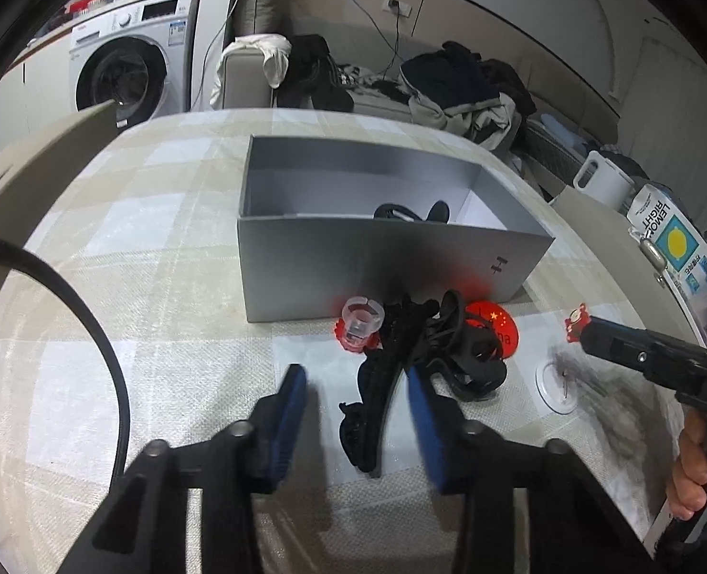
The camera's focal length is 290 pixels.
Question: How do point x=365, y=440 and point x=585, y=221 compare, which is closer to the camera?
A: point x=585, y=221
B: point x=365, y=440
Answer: B

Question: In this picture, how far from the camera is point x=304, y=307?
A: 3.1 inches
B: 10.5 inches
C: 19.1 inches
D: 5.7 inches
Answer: D

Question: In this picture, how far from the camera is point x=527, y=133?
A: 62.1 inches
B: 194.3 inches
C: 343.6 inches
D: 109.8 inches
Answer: A

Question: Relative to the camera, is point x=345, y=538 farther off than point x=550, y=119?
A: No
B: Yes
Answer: A

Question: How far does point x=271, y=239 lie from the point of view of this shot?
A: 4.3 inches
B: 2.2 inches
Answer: A

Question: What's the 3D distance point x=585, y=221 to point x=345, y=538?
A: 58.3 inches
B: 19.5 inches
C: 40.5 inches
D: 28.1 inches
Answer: B

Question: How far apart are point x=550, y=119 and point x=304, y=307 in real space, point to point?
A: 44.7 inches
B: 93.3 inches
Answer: B

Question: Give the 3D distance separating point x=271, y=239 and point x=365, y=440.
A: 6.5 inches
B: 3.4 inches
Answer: B

